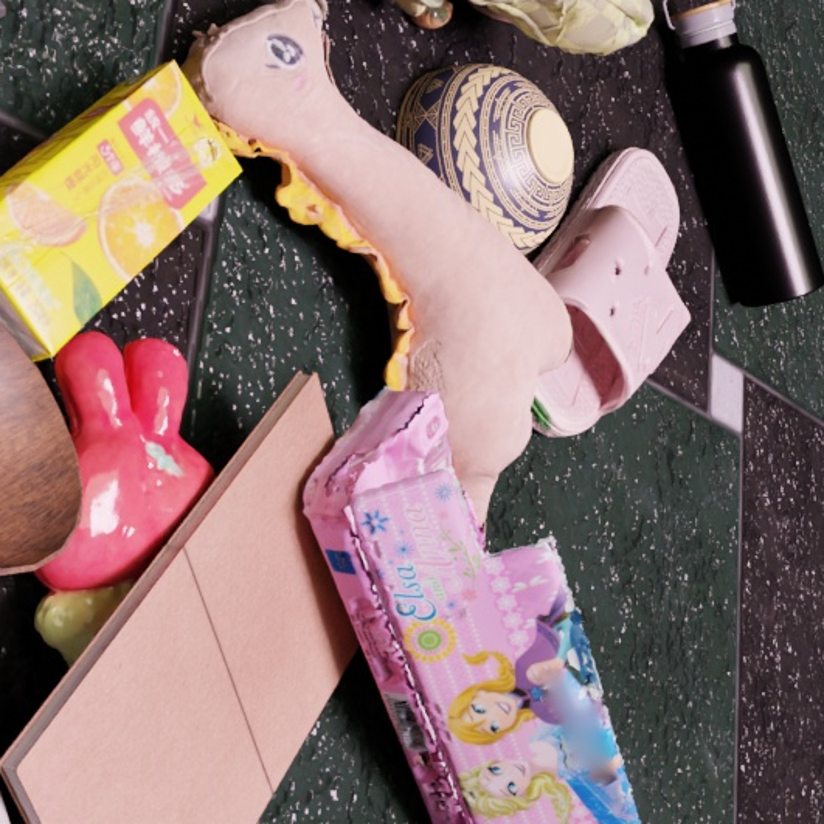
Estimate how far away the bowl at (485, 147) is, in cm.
76.8
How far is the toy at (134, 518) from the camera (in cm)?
54.3
